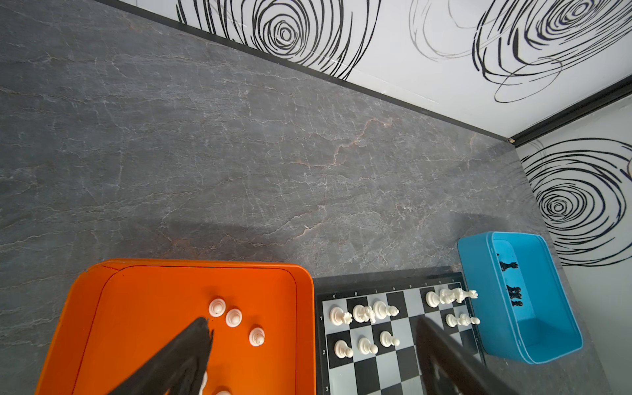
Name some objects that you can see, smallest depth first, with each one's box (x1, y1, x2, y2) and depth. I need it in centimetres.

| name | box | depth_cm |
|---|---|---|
| orange plastic bin | [36, 259, 316, 395] | 19.5 |
| white chess piece | [249, 327, 265, 347] | 21.8 |
| white chess piece | [209, 298, 226, 317] | 21.9 |
| white chess piece | [226, 308, 242, 328] | 22.2 |
| white chess piece | [334, 340, 354, 358] | 24.0 |
| white chess piece | [329, 306, 353, 326] | 24.9 |
| white chess piece | [358, 337, 378, 355] | 25.4 |
| white chess piece | [353, 305, 376, 324] | 25.7 |
| chessboard | [316, 273, 485, 395] | 26.6 |
| white chess piece | [380, 331, 400, 347] | 26.7 |
| white chess piece | [373, 301, 399, 319] | 27.3 |
| white chess piece | [425, 291, 440, 308] | 31.5 |
| white chess piece | [459, 313, 481, 326] | 33.0 |
| blue plastic bin | [458, 232, 583, 364] | 42.4 |

